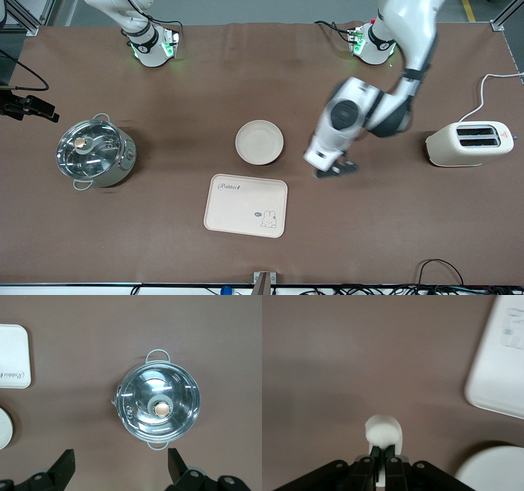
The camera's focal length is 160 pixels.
1. The tray seen at x=499, y=369 to the spot at pixel x=441, y=334, how far?
A) 12 centimetres B) 20 centimetres
A
2. Where along the depth axis is the small white bun seen at x=383, y=432, counting from the camera?
A) 32 centimetres B) 14 centimetres C) 10 centimetres D) 22 centimetres
B
3. Camera-wise, the tray seen at x=499, y=369 or the spot at pixel x=360, y=460, which is closer?
A) the tray seen at x=499, y=369 B) the spot at pixel x=360, y=460
B
4. Is the spot at pixel x=441, y=334 nearer the camera than the spot at pixel x=311, y=470 is?
A) Yes B) No
A
